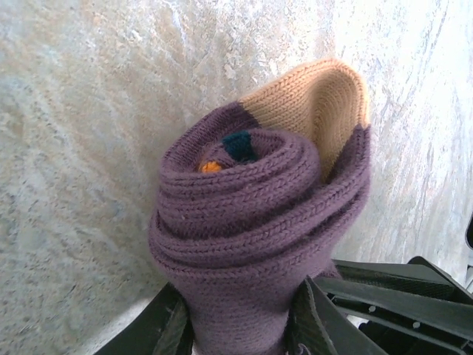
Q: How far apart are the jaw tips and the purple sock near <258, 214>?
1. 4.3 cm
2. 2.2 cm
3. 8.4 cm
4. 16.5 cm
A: 1
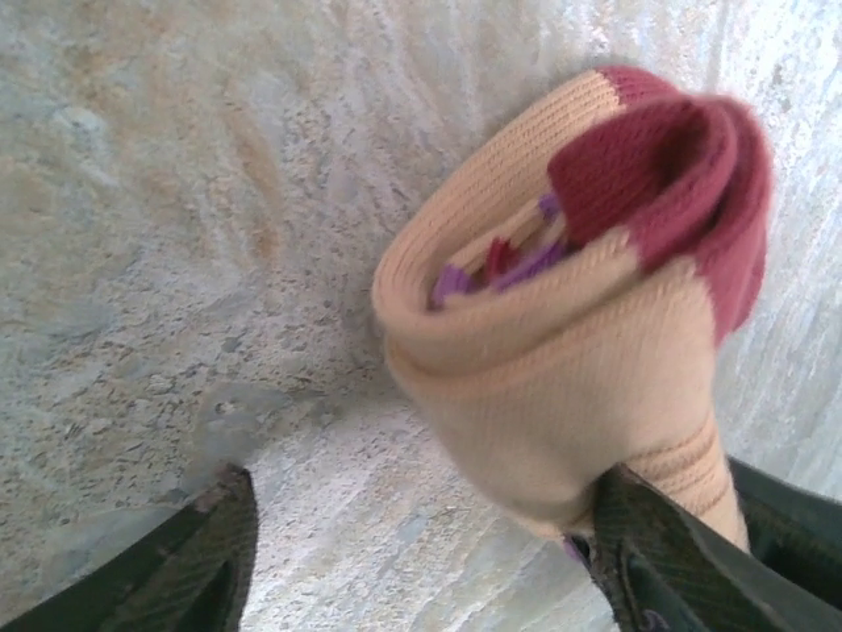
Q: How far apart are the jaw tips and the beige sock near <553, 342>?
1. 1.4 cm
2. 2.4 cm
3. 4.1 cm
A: 3
